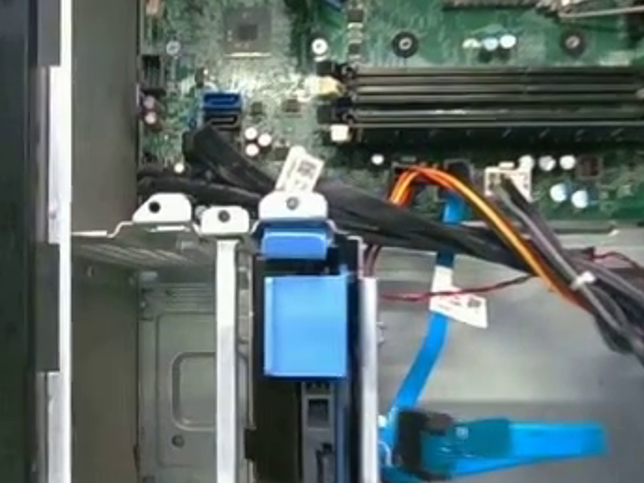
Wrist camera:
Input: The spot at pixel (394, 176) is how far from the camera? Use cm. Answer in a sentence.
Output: From where the picture was taken, the spot at pixel (394, 176) is about 32.8 centimetres away.
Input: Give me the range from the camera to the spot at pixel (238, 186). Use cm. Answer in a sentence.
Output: The camera is separated from the spot at pixel (238, 186) by 28.5 centimetres.
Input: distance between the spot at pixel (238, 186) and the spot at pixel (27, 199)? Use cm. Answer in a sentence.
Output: The spot at pixel (238, 186) and the spot at pixel (27, 199) sit about 11.4 centimetres from each other.
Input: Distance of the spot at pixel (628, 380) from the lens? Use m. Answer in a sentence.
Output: From where the picture was taken, the spot at pixel (628, 380) is about 0.343 metres away.
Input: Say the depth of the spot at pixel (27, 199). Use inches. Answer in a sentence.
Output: The estimated depth of the spot at pixel (27, 199) from the camera is 7.1 inches.
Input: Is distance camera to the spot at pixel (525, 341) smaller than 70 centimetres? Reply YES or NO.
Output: YES.
